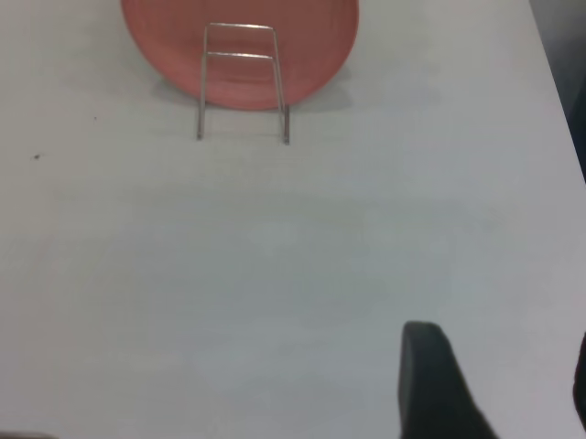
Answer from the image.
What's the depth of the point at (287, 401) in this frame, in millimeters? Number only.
421

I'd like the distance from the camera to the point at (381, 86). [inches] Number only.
23.5

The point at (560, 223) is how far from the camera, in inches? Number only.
20.3

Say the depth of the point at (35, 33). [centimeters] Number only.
61.1

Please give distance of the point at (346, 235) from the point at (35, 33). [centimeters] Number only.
40.9

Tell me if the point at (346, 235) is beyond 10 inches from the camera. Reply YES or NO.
YES

